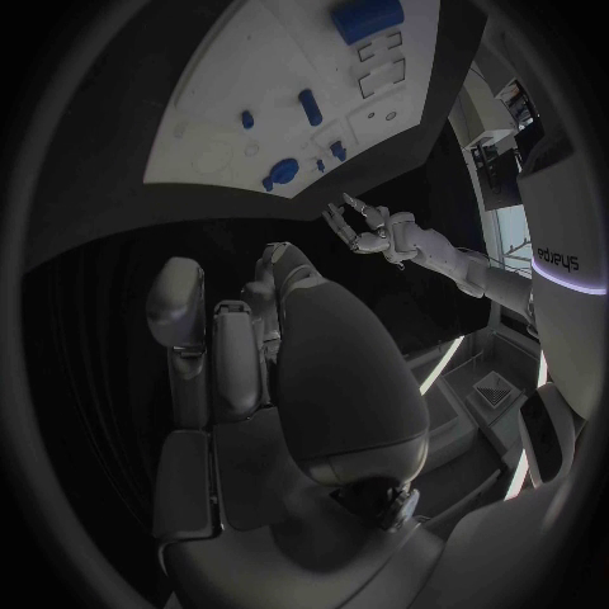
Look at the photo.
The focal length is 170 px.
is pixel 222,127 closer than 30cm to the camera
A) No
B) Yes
B)
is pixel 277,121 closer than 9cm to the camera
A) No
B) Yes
A)
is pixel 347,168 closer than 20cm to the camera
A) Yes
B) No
B)
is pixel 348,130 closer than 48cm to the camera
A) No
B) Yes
B)
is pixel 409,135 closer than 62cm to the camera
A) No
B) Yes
B)
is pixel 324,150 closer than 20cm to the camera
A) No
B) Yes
A)
